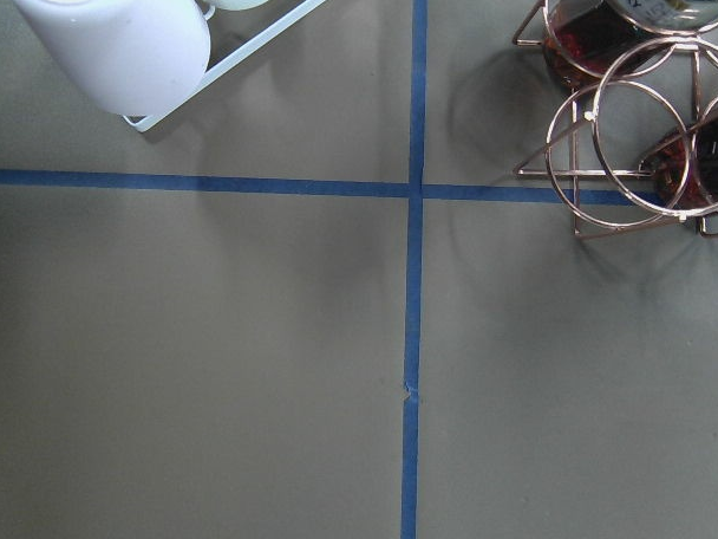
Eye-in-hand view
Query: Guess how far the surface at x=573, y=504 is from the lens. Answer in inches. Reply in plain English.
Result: The depth of the surface at x=573, y=504 is 14.4 in.
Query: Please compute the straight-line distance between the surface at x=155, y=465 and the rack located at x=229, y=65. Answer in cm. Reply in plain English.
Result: Between the surface at x=155, y=465 and the rack located at x=229, y=65, the distance is 26.7 cm.
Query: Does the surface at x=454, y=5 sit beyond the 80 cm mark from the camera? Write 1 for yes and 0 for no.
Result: 0
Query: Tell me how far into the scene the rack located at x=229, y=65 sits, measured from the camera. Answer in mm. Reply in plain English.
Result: The rack located at x=229, y=65 appears at a camera distance of 364 mm.
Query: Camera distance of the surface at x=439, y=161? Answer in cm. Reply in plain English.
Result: In this image, the depth of the surface at x=439, y=161 is roughly 37.2 cm.
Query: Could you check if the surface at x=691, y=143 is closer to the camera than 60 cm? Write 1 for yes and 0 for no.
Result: 1
